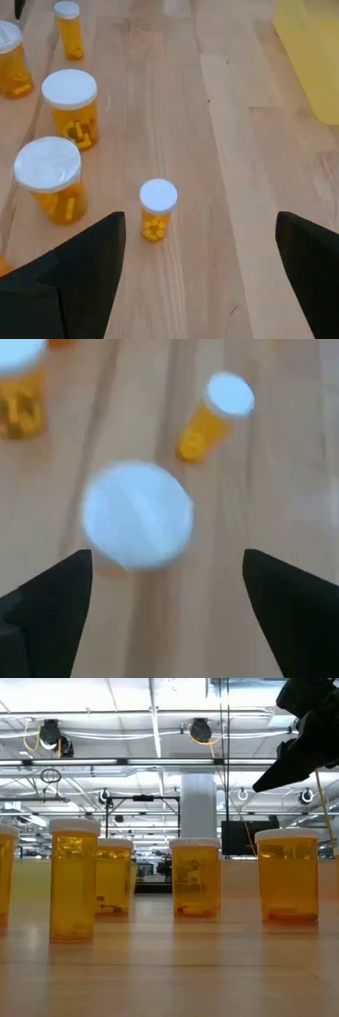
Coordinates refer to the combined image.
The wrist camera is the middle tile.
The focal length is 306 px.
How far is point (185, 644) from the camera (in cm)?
17.4
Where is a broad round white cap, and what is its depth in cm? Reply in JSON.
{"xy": [138, 514], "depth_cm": 12.1}
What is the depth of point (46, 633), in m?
0.069
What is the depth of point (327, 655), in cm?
6.6
